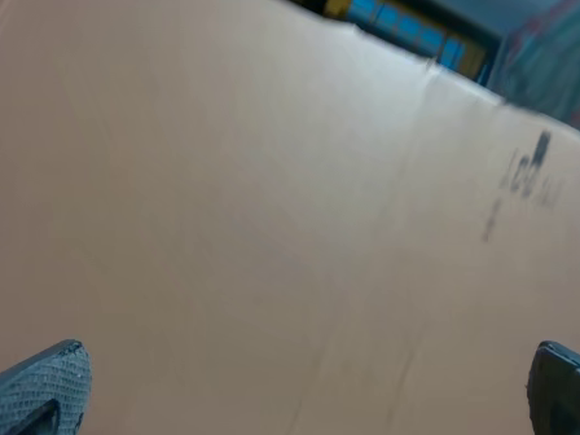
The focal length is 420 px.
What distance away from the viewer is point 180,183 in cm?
64.7

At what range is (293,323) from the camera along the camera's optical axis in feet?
2.132

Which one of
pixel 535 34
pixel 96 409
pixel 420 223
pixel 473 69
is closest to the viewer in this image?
pixel 96 409

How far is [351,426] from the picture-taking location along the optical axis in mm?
650

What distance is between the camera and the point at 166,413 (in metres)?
0.616

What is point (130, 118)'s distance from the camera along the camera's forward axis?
647 mm

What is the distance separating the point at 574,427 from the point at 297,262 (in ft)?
1.927

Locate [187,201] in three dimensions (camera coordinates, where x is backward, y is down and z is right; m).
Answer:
(-0.645, -0.025, -0.156)

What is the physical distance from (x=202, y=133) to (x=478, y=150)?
46.4 cm

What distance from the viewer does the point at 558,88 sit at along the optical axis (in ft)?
6.081

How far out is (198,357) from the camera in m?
0.629

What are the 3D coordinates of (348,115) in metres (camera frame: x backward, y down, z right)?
(-0.687, -0.167, 0.097)

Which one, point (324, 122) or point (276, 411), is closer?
point (276, 411)

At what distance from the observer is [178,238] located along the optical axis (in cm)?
63.9

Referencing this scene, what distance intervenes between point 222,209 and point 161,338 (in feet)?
0.693

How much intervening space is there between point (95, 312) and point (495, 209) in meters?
0.660

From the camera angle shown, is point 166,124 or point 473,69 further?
point 473,69

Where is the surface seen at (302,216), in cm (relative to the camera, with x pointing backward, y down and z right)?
(-66.5, -0.1, 2.0)

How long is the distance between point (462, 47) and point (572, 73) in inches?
35.54

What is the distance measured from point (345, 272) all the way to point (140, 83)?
43.3 centimetres

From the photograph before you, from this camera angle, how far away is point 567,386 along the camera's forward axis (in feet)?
0.243

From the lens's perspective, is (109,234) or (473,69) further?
(473,69)

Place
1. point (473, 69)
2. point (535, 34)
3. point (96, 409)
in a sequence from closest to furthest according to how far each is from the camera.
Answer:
point (96, 409) → point (535, 34) → point (473, 69)
